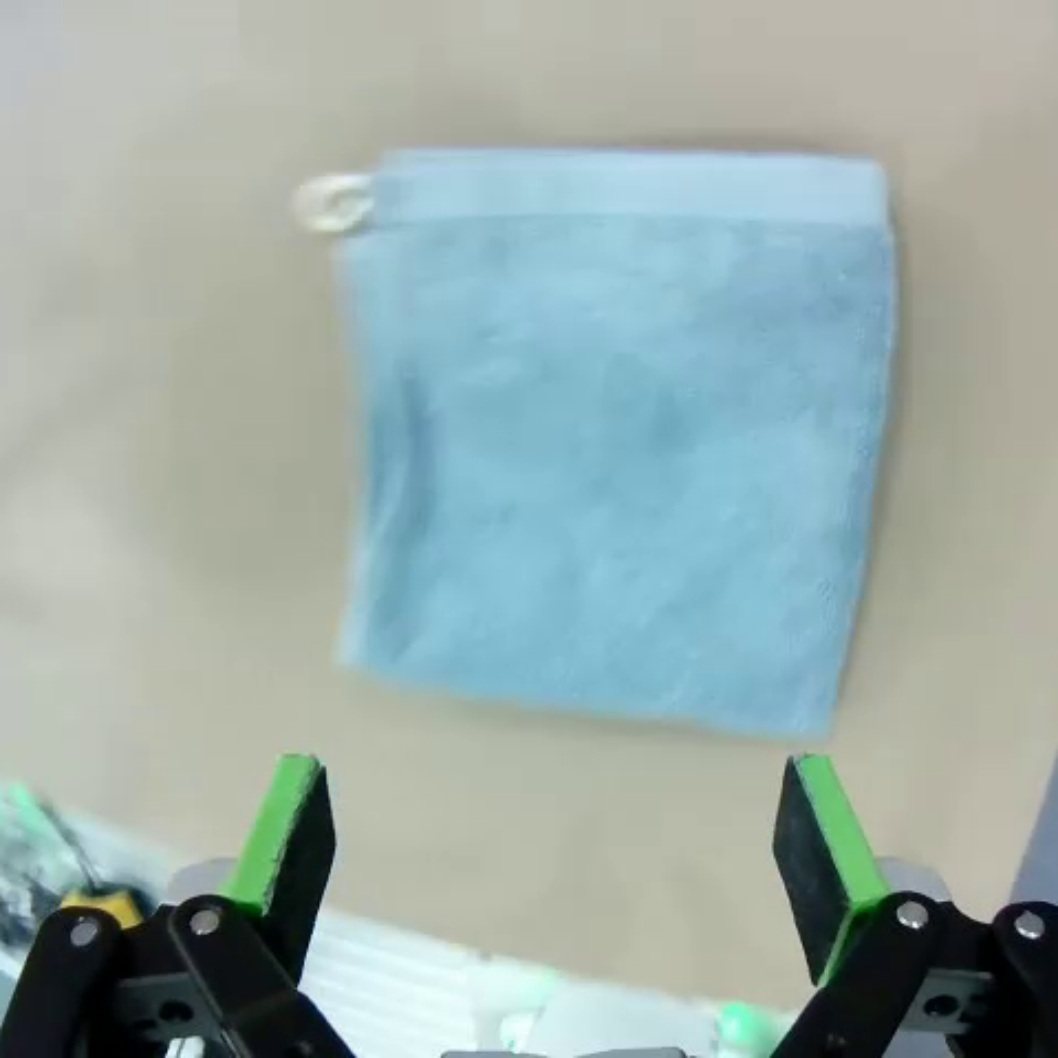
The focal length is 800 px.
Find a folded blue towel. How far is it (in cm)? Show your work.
Pixel: (618, 433)
Endpoints: (581, 712), (599, 151)
Apparent size = √((599 - 581)² + (712 - 151)²) = 561 px
True size ≈ 18.1 cm
Distance from the camera = focal length × true size / apparent size = 800 × 18.1 / 561 = 25.8 cm
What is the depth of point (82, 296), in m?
0.321
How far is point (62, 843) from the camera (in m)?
0.686
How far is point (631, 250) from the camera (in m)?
0.228
